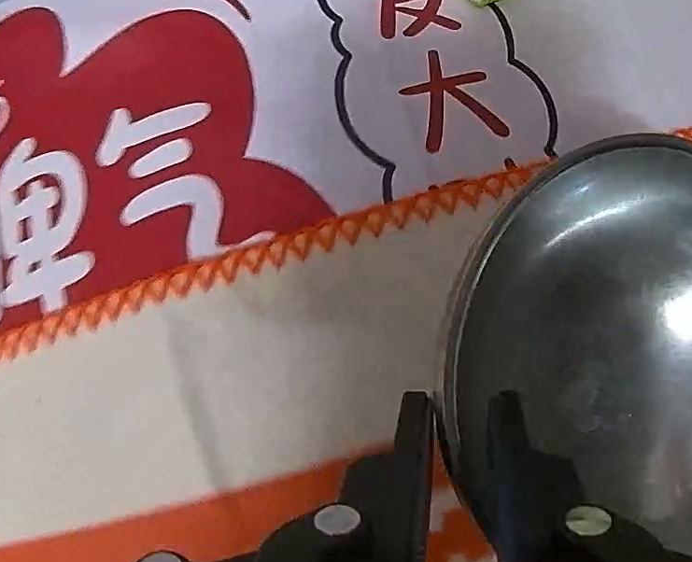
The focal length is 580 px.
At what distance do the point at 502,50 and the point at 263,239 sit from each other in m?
0.131

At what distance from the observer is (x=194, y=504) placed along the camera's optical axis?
182mm

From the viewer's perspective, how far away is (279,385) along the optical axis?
0.632 ft

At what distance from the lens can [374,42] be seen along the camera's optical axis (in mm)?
230

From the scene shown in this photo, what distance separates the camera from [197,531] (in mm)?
179

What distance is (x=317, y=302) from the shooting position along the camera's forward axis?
0.656 feet

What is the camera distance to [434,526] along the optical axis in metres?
0.181

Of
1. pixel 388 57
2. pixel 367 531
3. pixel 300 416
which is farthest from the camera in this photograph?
pixel 388 57

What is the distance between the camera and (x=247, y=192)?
0.693 ft

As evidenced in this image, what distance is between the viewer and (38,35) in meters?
0.232

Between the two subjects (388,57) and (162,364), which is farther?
(388,57)

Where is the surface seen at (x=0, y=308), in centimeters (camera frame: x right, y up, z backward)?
(-13.9, -1.2, -19.9)

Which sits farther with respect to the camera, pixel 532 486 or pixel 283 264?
pixel 283 264

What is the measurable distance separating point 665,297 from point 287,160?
142 mm

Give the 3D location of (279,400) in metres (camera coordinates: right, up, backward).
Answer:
(-0.023, -0.040, -0.192)

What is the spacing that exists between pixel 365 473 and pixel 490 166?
0.151 m

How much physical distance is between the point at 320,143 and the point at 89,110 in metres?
0.103
